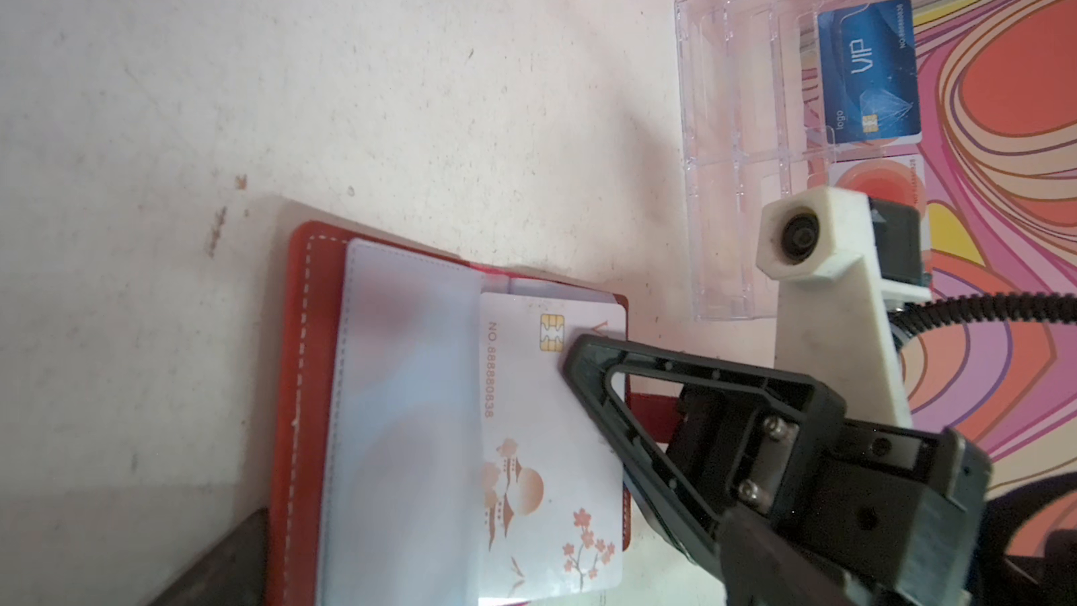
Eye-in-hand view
the blue credit card located at (x=864, y=37) span: 82mm.
closest between the blue credit card located at (x=864, y=37) and the pale credit card located at (x=550, y=471): The pale credit card.
